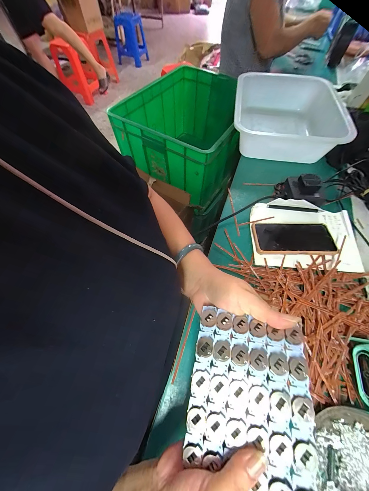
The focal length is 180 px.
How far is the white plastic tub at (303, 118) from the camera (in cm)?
54.6
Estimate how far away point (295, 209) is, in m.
0.411
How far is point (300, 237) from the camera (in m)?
0.364
